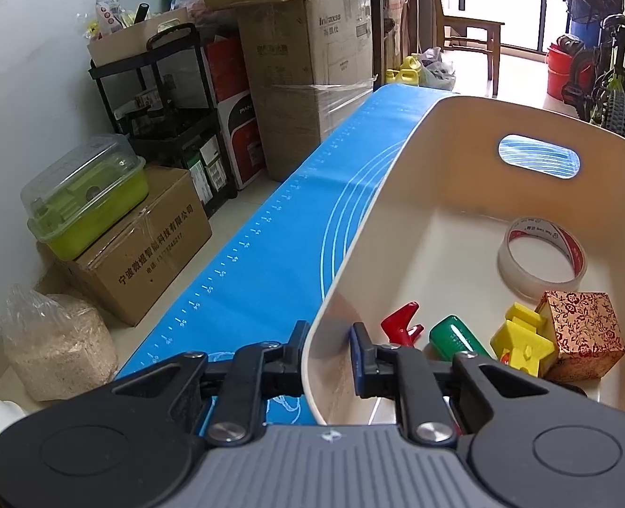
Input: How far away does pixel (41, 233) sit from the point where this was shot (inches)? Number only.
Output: 25.2
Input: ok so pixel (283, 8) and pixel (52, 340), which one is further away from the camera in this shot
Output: pixel (283, 8)
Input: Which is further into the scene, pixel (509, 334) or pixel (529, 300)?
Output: pixel (529, 300)
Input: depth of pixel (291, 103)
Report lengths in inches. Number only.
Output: 36.5
